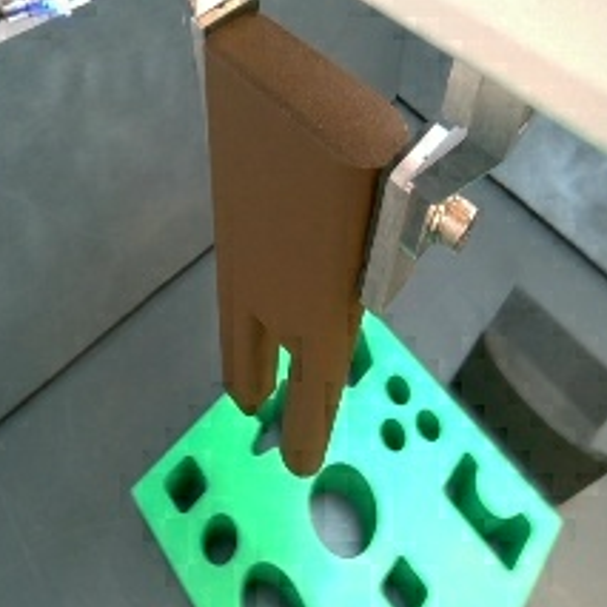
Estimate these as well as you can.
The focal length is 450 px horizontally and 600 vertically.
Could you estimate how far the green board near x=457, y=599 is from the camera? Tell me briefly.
Estimated at 0.323 m.
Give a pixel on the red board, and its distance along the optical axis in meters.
I can't find the red board in this picture.
